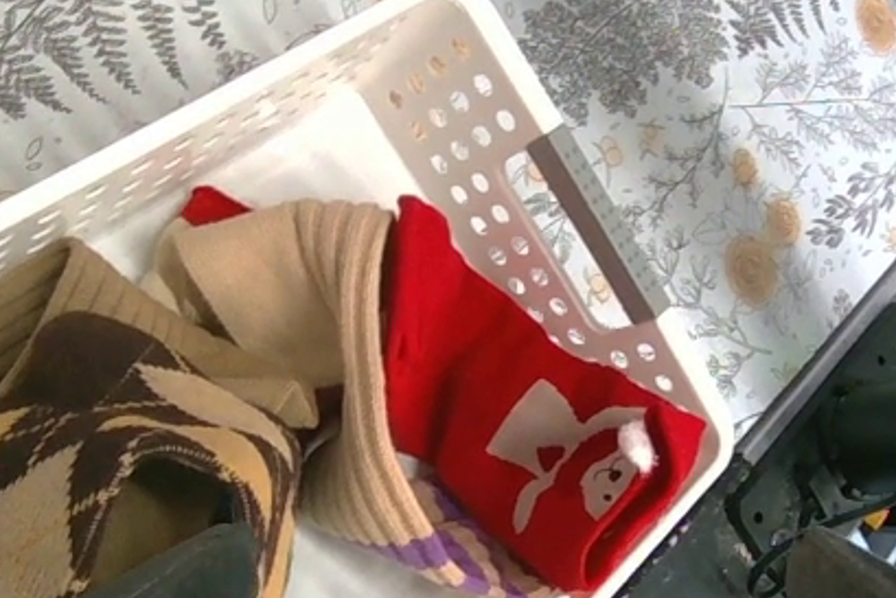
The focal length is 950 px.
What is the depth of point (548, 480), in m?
0.365
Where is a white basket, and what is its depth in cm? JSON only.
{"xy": [399, 110], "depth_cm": 37.5}
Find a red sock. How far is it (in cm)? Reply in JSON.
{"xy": [509, 412], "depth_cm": 36.8}
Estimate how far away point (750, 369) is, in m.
0.508
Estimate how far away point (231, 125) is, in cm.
29.9
